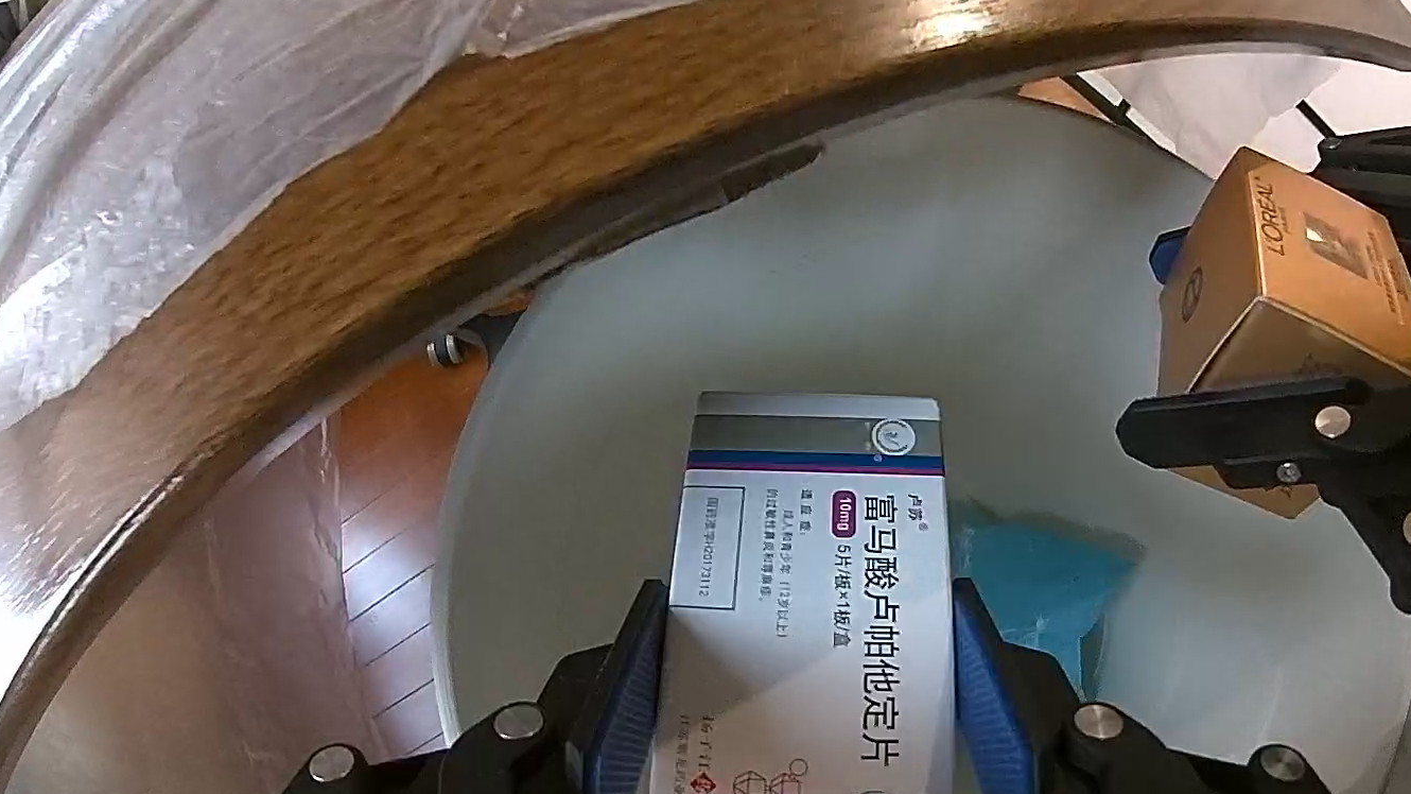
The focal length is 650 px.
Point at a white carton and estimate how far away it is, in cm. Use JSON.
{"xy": [800, 764], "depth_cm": 9.4}
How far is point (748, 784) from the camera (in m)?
0.09
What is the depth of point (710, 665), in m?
0.10
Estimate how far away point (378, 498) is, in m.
0.88
